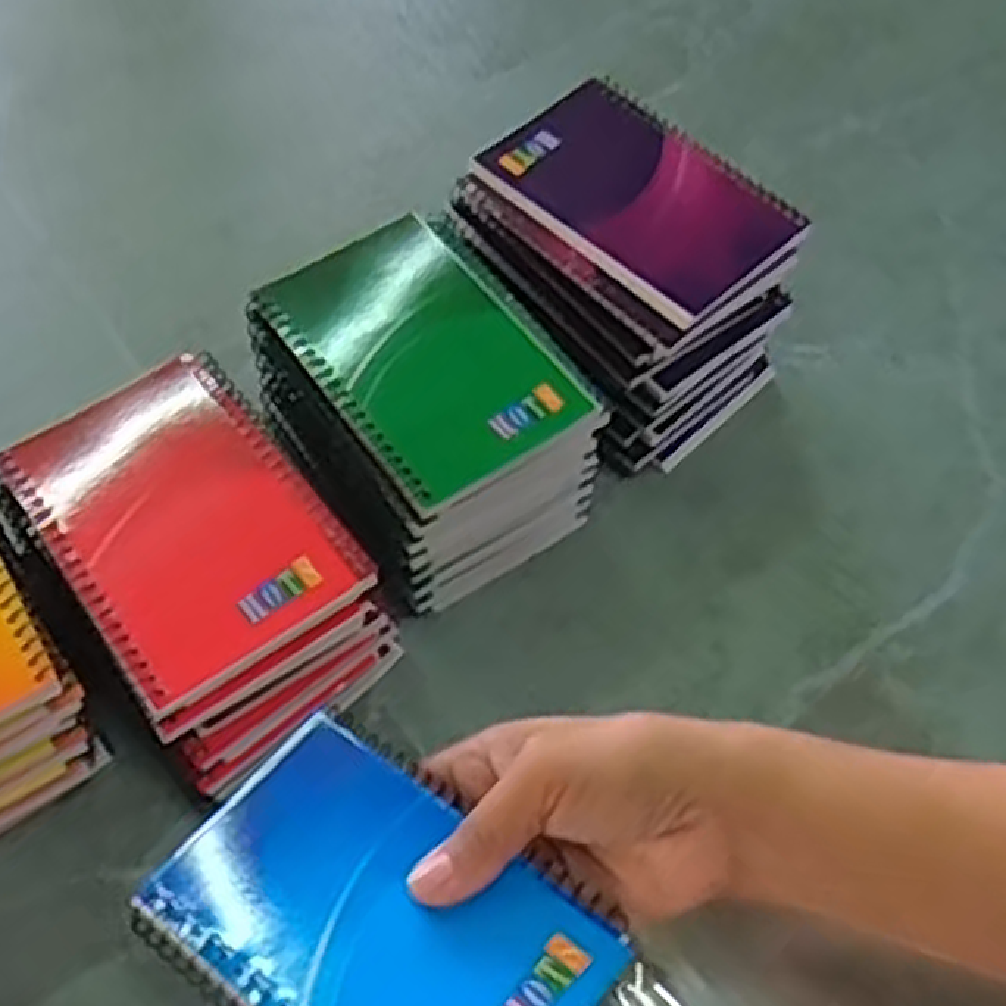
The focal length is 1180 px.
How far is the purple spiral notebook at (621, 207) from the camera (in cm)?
51.1
